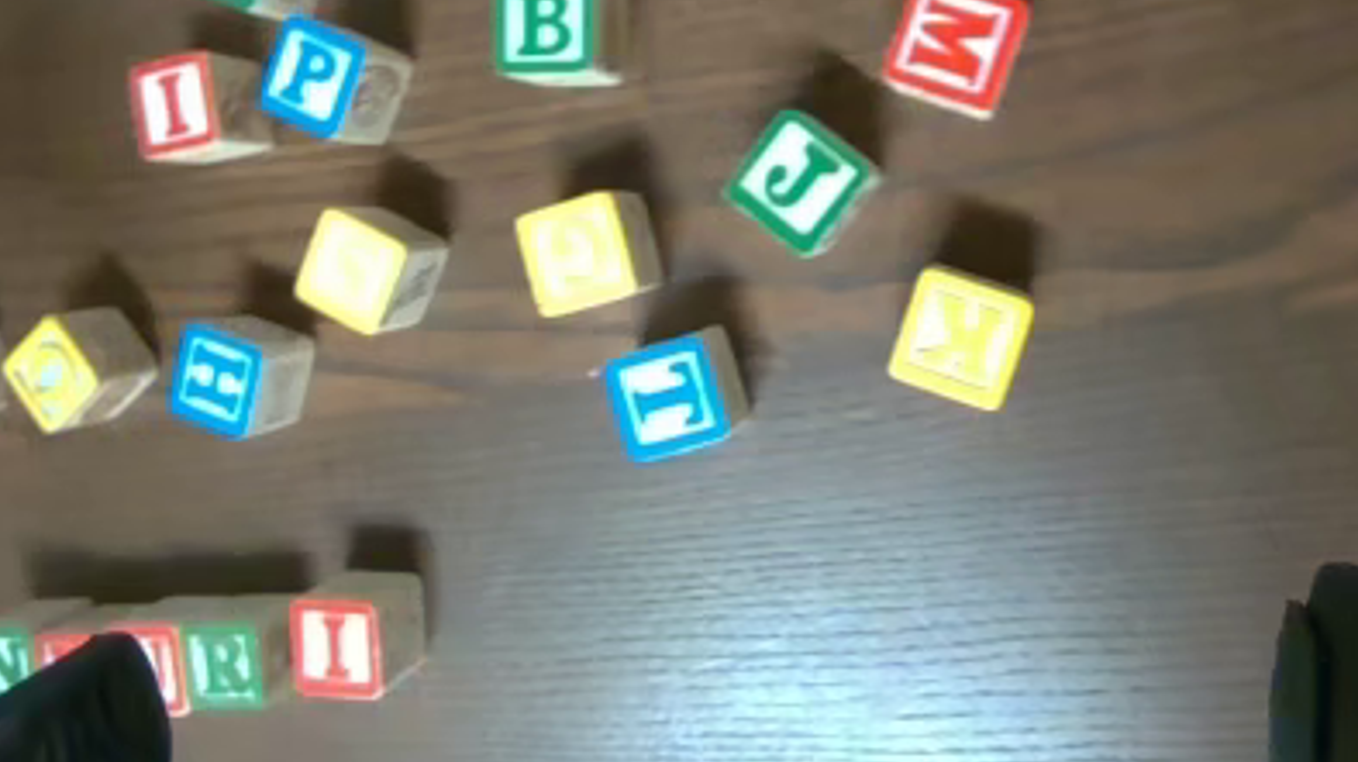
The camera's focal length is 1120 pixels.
Operator: Grasp planning: width of the block at pixel [966, 325]? Use cm. Just the number.
Robot: 3.1
Operator: Tell me if the wooden cube at pixel [377, 260] would slide into a 9 cm opening without touching the sides. Reply YES or NO.
Robot: YES
Operator: Let me know whether the yellow-faced cube at pixel [584, 236] exceeds 2 cm in width. Reply YES or NO.
Robot: YES
